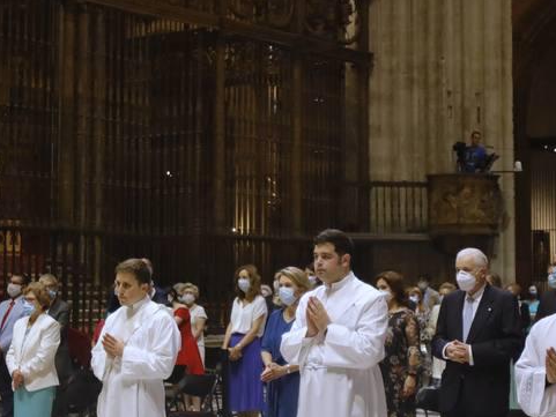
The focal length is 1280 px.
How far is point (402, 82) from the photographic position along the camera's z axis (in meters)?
21.3

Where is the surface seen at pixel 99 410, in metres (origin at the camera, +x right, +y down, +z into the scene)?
(-1.10, 1.25, 7.95)

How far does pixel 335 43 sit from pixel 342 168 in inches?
80.4

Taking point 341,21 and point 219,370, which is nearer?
point 219,370

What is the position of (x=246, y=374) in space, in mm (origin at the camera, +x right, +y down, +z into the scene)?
(-316, 1698, 13078)

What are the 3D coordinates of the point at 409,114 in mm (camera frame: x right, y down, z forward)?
(2201, -1562, 21284)

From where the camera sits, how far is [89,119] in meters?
16.7

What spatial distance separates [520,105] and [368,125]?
518 inches

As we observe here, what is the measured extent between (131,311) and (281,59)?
1223cm

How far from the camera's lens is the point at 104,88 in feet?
55.5

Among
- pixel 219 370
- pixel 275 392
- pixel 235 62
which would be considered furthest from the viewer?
pixel 235 62

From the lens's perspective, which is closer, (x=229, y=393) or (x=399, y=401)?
(x=399, y=401)

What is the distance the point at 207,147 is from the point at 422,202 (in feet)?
13.9

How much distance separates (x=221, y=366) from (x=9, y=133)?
437cm

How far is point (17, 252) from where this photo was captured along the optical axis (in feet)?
51.0

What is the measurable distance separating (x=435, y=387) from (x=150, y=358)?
2.26m

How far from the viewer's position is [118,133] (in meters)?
17.2

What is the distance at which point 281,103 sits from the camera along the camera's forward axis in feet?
65.2

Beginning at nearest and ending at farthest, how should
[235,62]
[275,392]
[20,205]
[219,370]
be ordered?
1. [275,392]
2. [219,370]
3. [20,205]
4. [235,62]

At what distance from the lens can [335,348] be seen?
6.86 metres

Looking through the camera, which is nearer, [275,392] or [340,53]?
[275,392]

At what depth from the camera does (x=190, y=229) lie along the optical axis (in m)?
18.0

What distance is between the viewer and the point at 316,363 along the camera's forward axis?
6.96m
